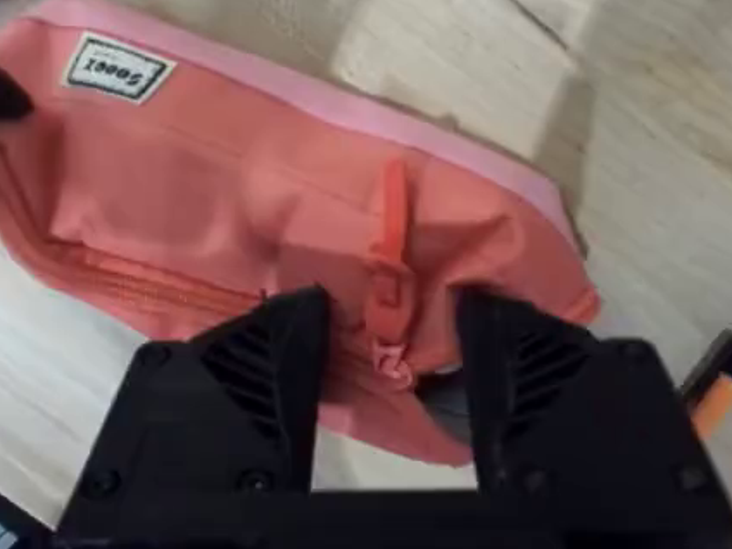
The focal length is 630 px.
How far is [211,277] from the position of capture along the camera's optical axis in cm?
22.0

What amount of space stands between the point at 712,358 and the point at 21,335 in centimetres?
34.1

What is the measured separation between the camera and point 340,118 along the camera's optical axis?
0.22 metres

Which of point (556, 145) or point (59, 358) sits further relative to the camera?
point (59, 358)

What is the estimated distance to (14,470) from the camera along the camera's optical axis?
0.43 m

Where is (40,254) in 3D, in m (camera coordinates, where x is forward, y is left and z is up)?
(0.216, 0.109, 0.007)

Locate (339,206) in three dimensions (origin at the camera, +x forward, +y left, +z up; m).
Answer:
(0.210, 0.009, 0.023)

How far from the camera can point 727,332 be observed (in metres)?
0.23

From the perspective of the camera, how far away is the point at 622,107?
0.663 ft

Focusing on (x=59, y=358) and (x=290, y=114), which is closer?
(x=290, y=114)

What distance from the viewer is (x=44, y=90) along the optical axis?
21.8cm

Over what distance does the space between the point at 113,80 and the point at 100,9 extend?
0.109 ft

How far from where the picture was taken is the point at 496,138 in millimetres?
220

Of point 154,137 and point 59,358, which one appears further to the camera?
point 59,358

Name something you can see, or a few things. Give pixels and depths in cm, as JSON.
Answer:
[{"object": "bag", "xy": [259, 232], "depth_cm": 21.4}]

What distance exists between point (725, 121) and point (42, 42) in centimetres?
23.3

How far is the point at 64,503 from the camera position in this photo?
0.43 meters

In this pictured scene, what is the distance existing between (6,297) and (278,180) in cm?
21.3
